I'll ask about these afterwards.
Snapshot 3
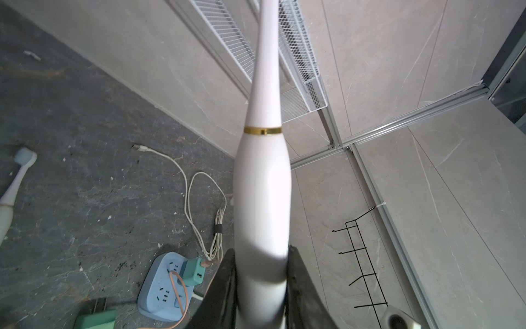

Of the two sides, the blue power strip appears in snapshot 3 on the left.
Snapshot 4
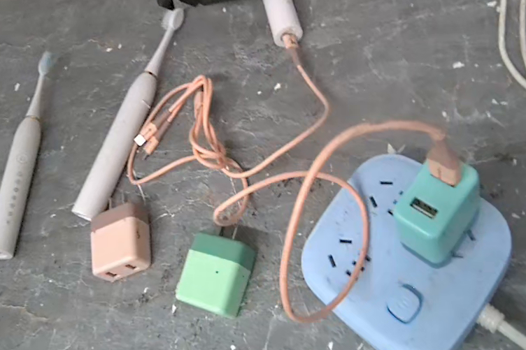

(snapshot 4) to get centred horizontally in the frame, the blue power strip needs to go left.
